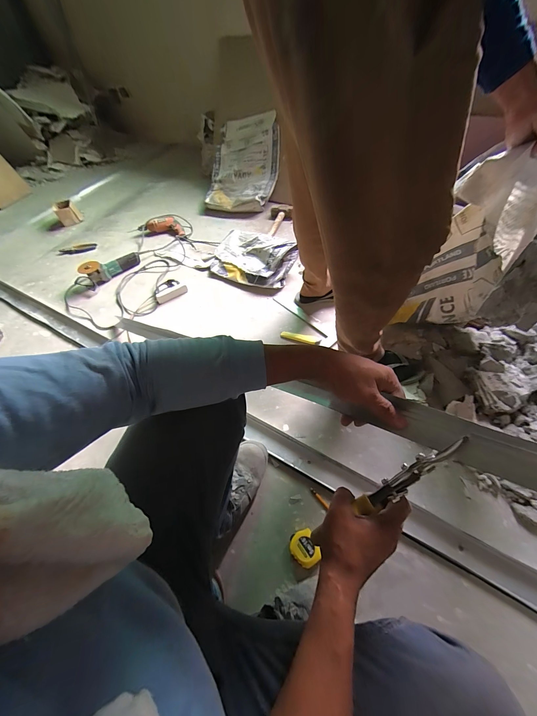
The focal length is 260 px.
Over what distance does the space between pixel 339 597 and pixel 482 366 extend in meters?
0.863

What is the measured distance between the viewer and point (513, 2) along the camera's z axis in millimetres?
408

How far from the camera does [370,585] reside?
0.595 meters

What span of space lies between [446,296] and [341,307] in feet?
1.347

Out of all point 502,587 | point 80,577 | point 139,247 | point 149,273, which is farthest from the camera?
point 139,247

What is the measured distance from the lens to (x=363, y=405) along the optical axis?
0.331 metres

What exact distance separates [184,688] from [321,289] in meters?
1.000

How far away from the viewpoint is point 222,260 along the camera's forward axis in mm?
1297

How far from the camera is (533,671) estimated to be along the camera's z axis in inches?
19.74

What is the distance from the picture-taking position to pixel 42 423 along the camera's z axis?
222mm

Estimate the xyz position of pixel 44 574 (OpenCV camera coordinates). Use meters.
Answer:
(-0.149, 0.144, 0.171)

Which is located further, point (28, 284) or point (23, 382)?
point (28, 284)

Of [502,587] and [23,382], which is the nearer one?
[23,382]

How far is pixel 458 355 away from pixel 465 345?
0.039 m

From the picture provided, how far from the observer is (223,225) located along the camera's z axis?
1.520 metres

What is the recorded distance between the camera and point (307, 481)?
2.377 feet

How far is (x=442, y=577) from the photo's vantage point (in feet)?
1.939

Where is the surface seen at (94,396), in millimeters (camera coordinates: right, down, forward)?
(-178, 40, 262)

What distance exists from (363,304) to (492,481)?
1.946ft

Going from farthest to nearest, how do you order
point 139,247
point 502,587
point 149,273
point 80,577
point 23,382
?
point 139,247 > point 149,273 > point 502,587 > point 23,382 > point 80,577

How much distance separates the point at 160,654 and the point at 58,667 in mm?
110

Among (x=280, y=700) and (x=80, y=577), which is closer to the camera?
(x=80, y=577)

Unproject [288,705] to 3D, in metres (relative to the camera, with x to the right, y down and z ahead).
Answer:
(0.018, 0.316, 0.234)
